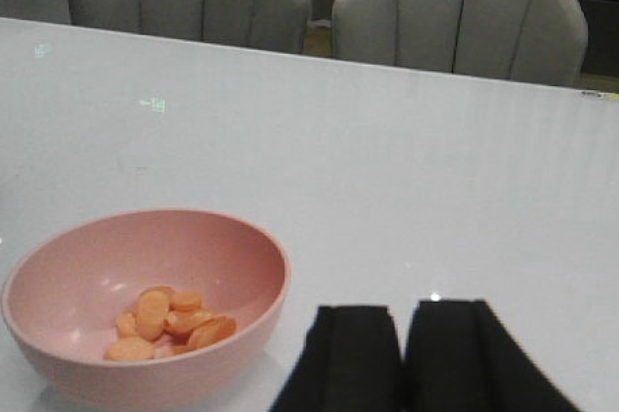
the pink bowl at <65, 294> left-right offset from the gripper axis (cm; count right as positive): -17.2
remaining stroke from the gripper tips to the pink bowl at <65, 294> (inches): 8.1
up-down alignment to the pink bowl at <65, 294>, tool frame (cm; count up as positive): -11.1
